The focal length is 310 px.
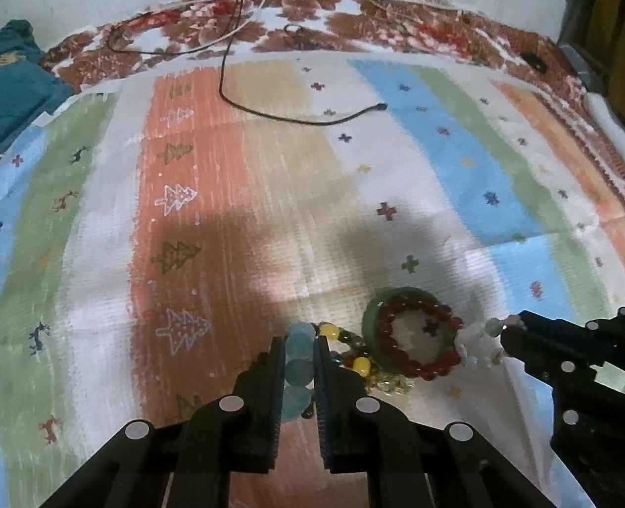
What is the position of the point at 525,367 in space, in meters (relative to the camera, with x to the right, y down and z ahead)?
(0.105, 0.053, 0.115)

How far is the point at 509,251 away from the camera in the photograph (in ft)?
0.872

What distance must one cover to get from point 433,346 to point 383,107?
0.311 metres

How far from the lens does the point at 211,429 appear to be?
2.46 inches

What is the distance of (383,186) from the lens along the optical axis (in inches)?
11.56

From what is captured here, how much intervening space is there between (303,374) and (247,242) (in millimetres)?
159

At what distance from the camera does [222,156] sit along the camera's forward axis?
298mm

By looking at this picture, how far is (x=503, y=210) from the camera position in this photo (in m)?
0.298

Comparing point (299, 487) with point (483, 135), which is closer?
point (299, 487)

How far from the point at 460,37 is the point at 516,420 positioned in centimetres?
83.5

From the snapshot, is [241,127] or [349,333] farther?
[241,127]

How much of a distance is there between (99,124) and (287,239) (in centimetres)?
33.1

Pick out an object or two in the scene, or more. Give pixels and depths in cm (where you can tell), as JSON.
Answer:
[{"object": "striped patterned rug", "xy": [243, 204], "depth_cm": 27.0}, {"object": "black cable", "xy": [293, 121]}, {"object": "light blue bead bracelet", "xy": [298, 375]}, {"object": "pale bracelet", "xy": [479, 342]}]

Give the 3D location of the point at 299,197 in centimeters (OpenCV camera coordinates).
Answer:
(-1.2, -5.2, 27.9)

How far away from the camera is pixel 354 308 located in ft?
0.755

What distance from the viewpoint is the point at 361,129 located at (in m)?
0.341

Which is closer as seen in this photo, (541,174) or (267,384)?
(267,384)

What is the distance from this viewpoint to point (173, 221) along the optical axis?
253 millimetres
